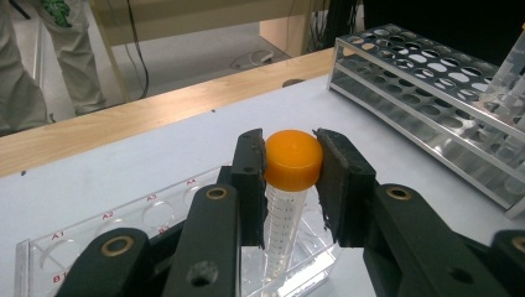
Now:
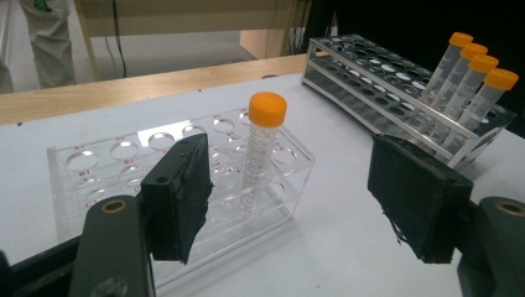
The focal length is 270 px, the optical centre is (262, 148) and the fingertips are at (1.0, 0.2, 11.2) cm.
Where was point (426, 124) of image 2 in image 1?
[492, 136]
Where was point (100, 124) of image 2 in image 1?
[106, 165]
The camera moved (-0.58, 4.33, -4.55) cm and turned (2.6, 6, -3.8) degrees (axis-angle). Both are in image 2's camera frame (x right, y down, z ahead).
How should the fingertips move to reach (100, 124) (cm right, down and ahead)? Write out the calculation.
Same point in image 1: (106, 165)
Lens distortion: small
Without the rotation = (106, 165) rotated by (-2.6, -6, 3.8) degrees = (64, 167)
Disparity in y = 167 − 124 = 43 px
Pixels from centre = 167 − 148 = 19 px
Depth = (focal length × move down − pixels from centre × move ahead) ÷ disparity = (270 × 4.33 − 19 × (-4.55)) ÷ 43 = (1169.1 − (-86.45)) ÷ 43 = 1255.55 ÷ 43 = 29.2 cm
Right of the camera ≈ -17.6 cm
Down from the camera ≈ -2.7 cm
Offset = (right, down, depth) − fingertips = (-17.6, -2.7, 29.2) − (1.0, 0.2, 11.2) = (-18.6, -2.9, 18.0) cm
If I closed now, would that point be between the fingertips? no
